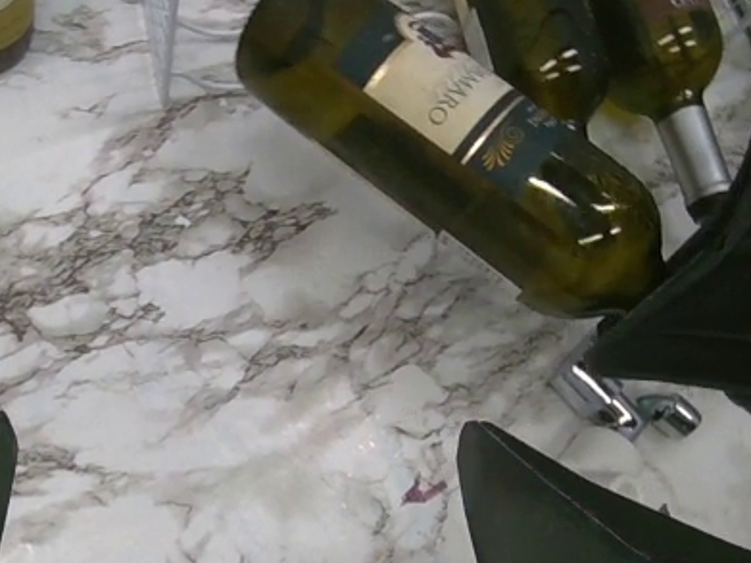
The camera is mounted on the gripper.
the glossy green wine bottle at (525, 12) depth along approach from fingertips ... 14 inches.
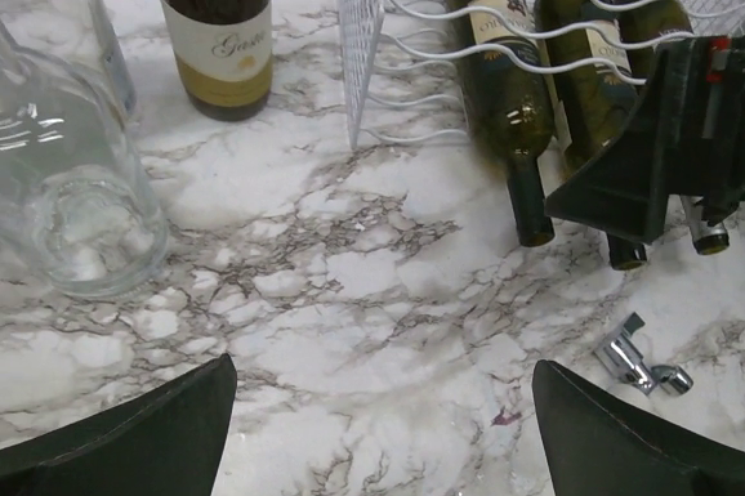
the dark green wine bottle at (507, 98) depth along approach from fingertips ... 13 inches.
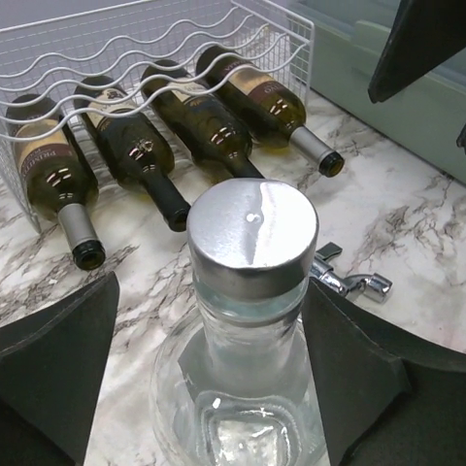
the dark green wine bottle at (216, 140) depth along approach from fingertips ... 11 inches.
